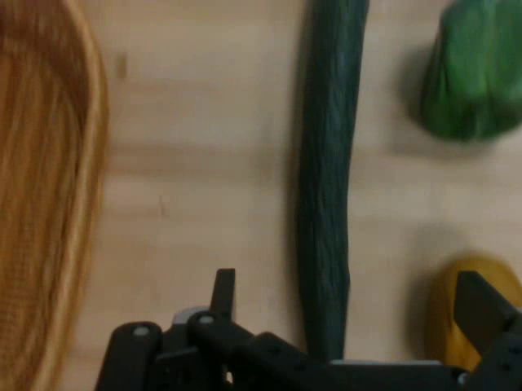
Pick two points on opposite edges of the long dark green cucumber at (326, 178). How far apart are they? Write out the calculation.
True size ≈ 3.3 cm
Edges: (298, 177), (347, 180)
Apparent size = √((347 − 298)² + (180 − 177)²) = 49 px
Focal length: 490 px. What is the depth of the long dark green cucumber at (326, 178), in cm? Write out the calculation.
Depth = focal length × true size / apparent size = 490 × 3.3 / 49 = 33.0 cm
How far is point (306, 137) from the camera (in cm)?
34.1
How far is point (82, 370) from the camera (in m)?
0.356
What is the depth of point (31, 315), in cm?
35.7
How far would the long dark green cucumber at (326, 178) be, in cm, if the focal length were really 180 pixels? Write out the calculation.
Depth = focal length × true size / apparent size = 180 × 3.3 / 49 = 12.1 cm
